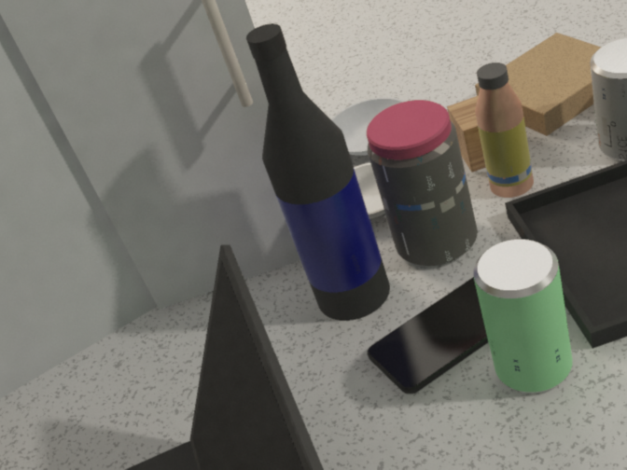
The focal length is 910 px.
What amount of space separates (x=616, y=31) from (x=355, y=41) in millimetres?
367

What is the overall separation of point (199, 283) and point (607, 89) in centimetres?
46.6

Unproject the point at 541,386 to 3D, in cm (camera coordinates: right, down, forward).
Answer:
(19.0, 12.6, 76.0)

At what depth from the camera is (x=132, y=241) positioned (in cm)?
92.9

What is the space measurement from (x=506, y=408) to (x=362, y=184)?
1.202 ft

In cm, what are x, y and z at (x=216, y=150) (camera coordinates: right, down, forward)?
(-9.4, -8.2, 88.5)

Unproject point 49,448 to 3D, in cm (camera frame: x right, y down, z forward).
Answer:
(-25.5, 20.6, 87.8)

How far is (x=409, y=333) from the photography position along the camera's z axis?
33.51 inches

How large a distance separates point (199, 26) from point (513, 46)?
0.543 m

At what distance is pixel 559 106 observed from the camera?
102.5cm

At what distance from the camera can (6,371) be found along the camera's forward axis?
3.086 ft

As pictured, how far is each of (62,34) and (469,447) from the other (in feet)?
1.613

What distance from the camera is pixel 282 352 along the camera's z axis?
2.921 ft

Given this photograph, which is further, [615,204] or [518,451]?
[615,204]

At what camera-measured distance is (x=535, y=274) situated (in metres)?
0.703

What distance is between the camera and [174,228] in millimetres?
929

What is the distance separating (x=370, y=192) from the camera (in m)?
1.040

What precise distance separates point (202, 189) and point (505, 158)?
0.311 meters

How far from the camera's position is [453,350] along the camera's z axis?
820mm
